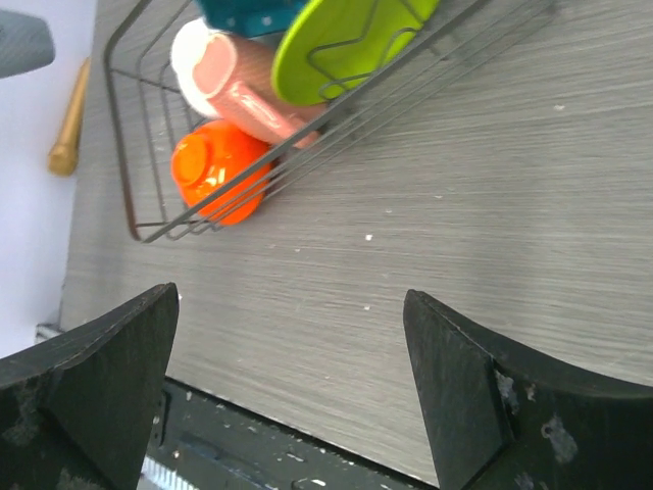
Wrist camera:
1. To centre the dish rack at (475, 28), which direction would be productive to pan, right or left?
right
2. If the hand sits mid-frame, which side of it, left or right, has more room to spare because of the dish rack at (475, 28)?
left
